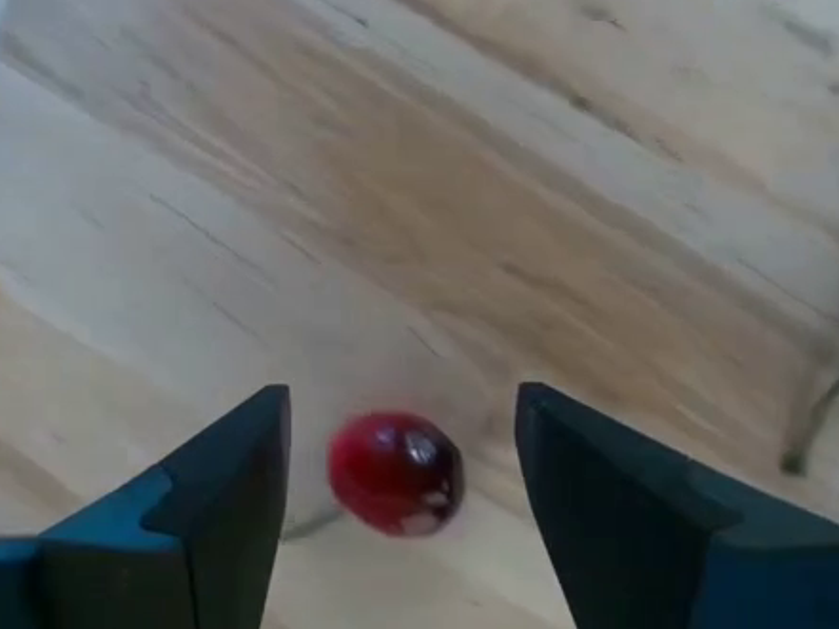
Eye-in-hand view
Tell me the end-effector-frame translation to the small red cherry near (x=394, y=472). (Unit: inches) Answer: 0.1 in left, 0.4 in down and 0.2 in back.
